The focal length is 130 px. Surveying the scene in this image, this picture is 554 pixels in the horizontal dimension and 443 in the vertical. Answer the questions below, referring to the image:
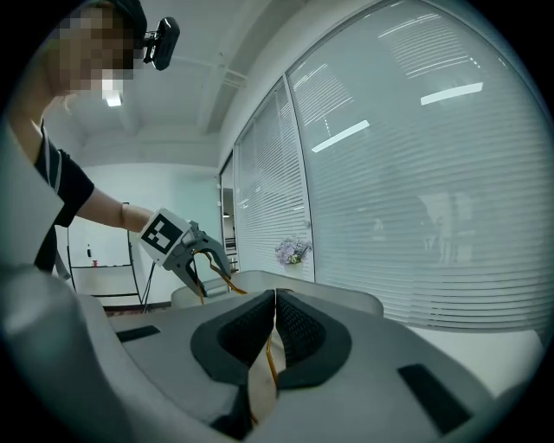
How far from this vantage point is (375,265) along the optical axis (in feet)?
1.249

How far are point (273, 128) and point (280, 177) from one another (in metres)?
0.435

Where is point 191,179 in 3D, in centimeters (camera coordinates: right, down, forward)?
(-153.5, -77.3, 203.3)

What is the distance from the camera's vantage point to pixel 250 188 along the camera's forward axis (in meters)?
1.177

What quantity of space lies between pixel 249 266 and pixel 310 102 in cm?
137.5

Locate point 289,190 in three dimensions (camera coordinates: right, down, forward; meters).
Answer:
(0.070, -0.185, 0.742)

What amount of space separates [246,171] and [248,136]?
15.96 inches

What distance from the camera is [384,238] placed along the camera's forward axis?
35.6 cm

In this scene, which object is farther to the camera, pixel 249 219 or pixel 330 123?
pixel 249 219

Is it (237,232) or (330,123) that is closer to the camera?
(330,123)

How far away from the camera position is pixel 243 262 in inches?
53.72

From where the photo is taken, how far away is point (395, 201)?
0.324 metres

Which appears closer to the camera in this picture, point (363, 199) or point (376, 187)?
point (376, 187)

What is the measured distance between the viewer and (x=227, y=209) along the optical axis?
2.266 metres

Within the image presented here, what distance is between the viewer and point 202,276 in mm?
1964

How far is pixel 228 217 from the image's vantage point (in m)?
2.262

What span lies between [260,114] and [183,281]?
1.400 m

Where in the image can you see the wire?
(270, 359)
